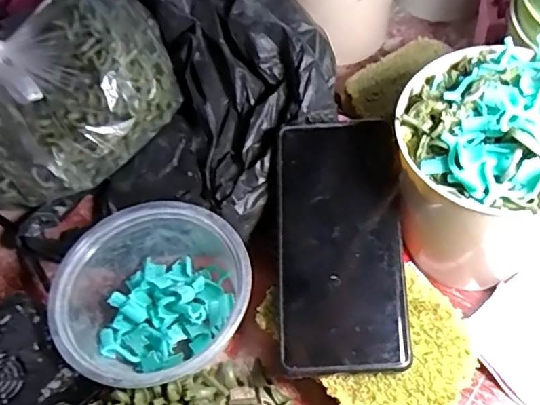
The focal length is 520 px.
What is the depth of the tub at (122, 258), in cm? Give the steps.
Edges: (47, 296), (250, 296)
Physical span parallel to the image plane ~ 13.0 cm
Span in pixels = 250 - 47 = 203 px
Distance from the camera = focal length * physical span / span in pixels = 520 * 13.0 / 203 = 33.3 cm
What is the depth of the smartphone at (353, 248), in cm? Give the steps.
Edges: (330, 123), (348, 374)
Physical span parallel to the image plane ~ 15.4 cm
Span in pixels = sqrt((348 - 330)**2 + (374 - 123)**2) = 252 px
Distance from the camera = focal length * physical span / span in pixels = 520 * 15.4 / 252 = 31.8 cm
